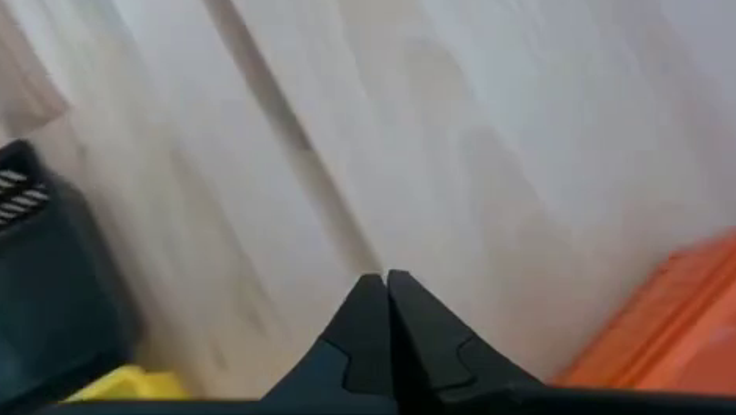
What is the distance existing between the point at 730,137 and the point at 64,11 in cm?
32.7

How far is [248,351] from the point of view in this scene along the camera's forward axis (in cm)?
25.4

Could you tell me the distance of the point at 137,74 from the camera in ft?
0.867

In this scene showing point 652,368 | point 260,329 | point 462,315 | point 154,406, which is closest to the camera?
point 154,406

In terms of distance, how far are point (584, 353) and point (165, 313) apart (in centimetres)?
19.7

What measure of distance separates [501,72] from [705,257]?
10.1 centimetres

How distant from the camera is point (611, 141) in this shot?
21.4 centimetres

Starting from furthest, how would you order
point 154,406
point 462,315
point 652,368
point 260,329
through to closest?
1. point 260,329
2. point 462,315
3. point 652,368
4. point 154,406

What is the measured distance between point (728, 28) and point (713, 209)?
0.242 feet

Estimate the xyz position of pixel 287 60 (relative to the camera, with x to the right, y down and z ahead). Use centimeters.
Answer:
(-3.5, -6.4, 21.9)

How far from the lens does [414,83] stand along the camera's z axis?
21.7 cm

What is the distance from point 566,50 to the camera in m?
0.216

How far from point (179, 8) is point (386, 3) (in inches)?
4.75

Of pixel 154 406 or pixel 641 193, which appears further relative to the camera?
pixel 641 193

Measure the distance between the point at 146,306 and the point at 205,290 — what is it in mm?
33

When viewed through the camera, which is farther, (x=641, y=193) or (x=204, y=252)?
(x=204, y=252)

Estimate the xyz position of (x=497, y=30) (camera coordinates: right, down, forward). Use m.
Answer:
(0.054, -0.074, 0.218)

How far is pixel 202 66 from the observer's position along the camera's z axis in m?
0.264

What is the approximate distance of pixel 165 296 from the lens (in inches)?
10.09

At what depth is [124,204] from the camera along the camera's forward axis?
0.852 feet

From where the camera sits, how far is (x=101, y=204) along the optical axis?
26.0 cm

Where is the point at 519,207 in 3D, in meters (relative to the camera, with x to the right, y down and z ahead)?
(0.061, 0.000, 0.213)

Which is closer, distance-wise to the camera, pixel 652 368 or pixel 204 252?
pixel 652 368
